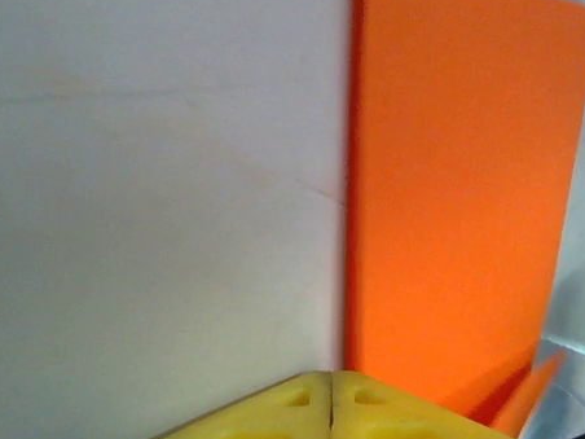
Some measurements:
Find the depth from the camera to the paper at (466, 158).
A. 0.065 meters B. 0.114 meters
B
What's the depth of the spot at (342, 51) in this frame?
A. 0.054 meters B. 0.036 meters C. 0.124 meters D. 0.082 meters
D
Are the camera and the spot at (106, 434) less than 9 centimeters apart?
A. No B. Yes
B
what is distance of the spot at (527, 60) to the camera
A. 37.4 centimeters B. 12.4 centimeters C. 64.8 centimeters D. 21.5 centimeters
B
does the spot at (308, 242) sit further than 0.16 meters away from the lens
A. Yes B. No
B
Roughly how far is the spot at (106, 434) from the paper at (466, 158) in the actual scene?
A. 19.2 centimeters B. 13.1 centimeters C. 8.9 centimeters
C
